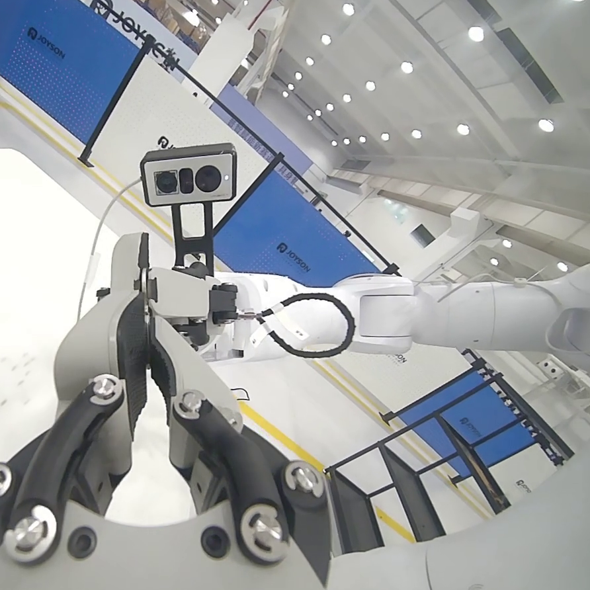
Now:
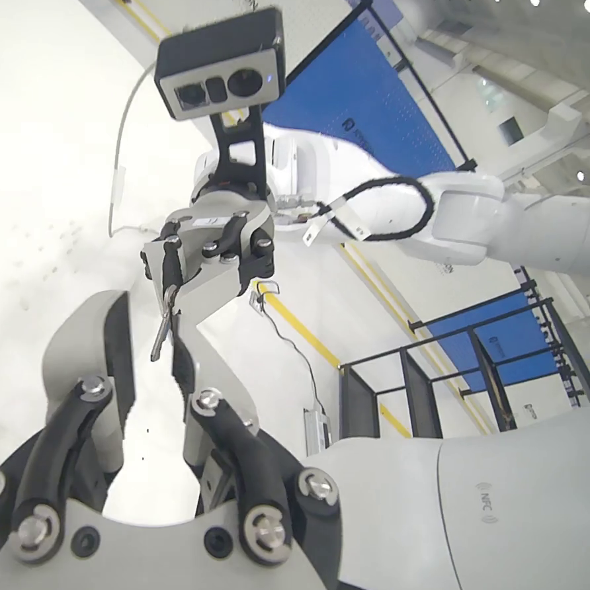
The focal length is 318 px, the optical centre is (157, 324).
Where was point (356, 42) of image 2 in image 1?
[275, 187]
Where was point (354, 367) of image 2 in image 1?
[339, 469]
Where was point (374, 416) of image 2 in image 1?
[372, 522]
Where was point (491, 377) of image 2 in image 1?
[472, 460]
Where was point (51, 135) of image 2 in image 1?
[10, 278]
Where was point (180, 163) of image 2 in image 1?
hidden
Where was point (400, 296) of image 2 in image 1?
[365, 390]
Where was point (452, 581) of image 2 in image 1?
out of view
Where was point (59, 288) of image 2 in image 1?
[7, 420]
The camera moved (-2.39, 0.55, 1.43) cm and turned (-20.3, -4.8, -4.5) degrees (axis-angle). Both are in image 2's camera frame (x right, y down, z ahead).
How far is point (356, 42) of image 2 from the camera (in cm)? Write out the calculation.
In image 1: (275, 187)
Lens distortion: too large to triangulate
Estimated depth ~ 197.3 cm
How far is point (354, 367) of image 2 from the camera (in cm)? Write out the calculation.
In image 1: (339, 469)
Lens distortion: small
With the camera's turn undone = (339, 469) rotated by (20.3, 4.8, 4.5) degrees = (349, 365)
Shift in x = 349 - 354 = -5 px, too small to triangulate
Estimated depth ~ 220.6 cm
